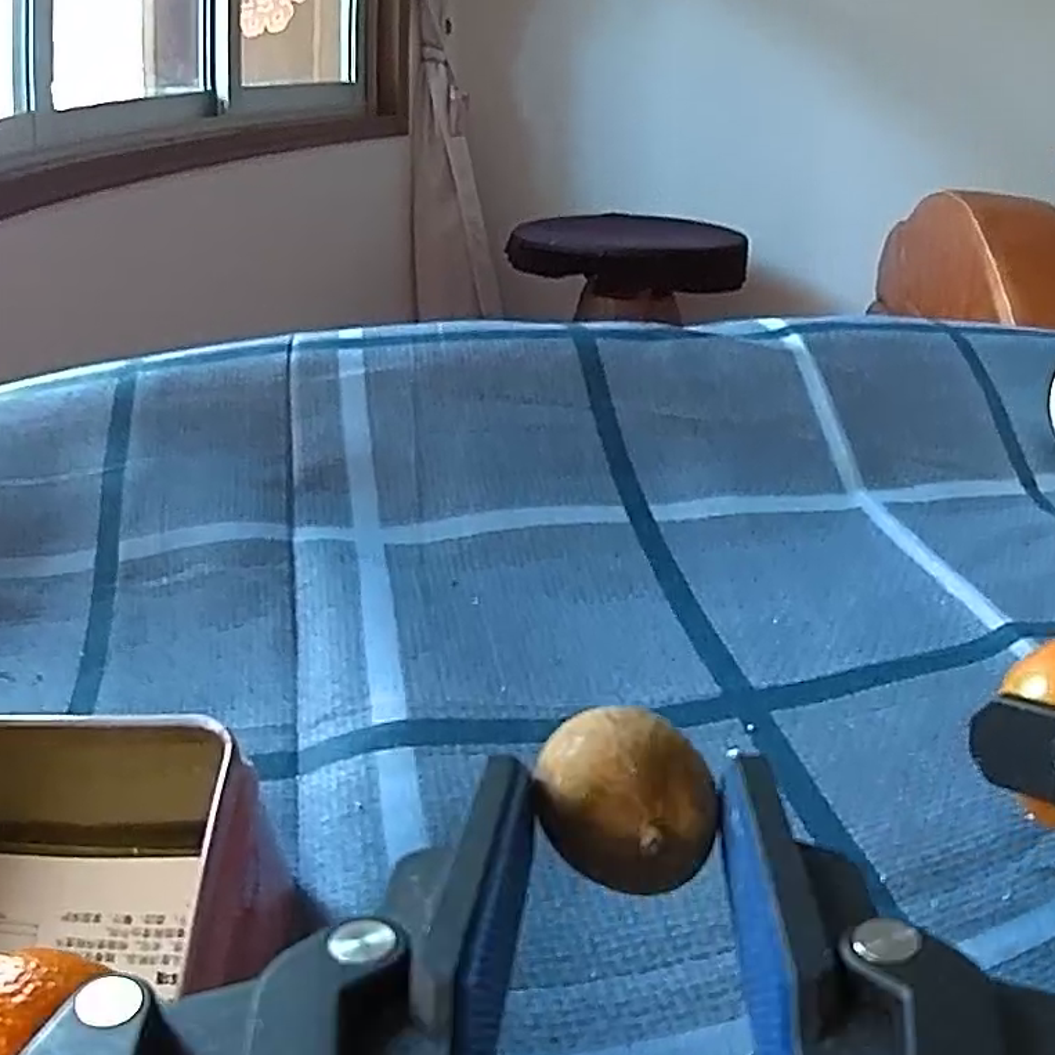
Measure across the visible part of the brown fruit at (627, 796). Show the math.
Physical span: about 2.8 cm
Edges: (618, 706), (638, 896)
Span in pixels = sqrt((638 - 618)^2 + (896 - 706)^2) = 191 px
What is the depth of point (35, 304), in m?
1.032
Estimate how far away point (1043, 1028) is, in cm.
6.7
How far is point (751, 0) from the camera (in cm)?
195.8
